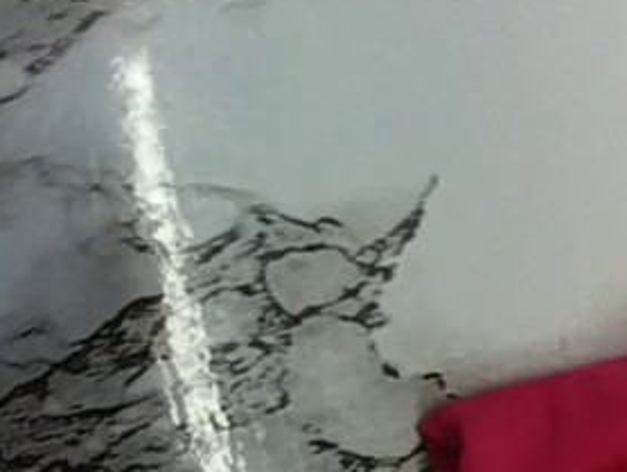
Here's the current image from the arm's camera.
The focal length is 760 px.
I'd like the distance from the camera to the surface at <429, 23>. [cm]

~10.9cm.

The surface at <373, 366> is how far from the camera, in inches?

~4.1in.

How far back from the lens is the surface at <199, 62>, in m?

~0.100m.

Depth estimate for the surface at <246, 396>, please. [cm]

~9.8cm.

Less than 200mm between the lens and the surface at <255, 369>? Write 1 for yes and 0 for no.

1

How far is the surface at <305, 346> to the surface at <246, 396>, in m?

~0.010m.

